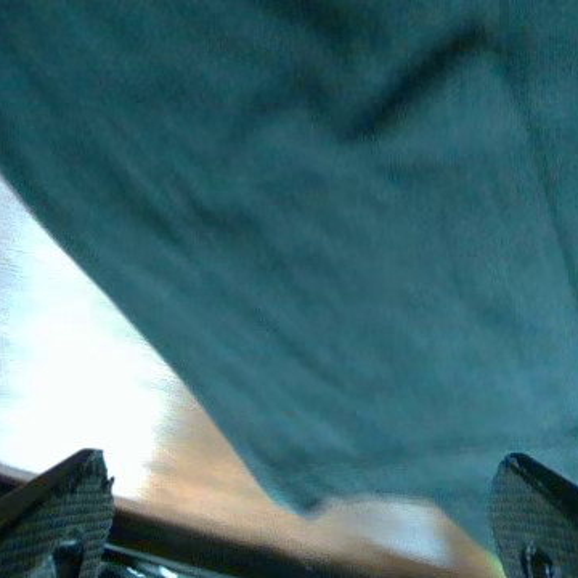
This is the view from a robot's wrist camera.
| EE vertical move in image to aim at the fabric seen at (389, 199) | up |
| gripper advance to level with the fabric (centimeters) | 8.6 |
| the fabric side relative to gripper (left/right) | right |
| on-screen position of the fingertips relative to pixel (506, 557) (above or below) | above |
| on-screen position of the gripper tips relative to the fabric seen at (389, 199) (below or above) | below |
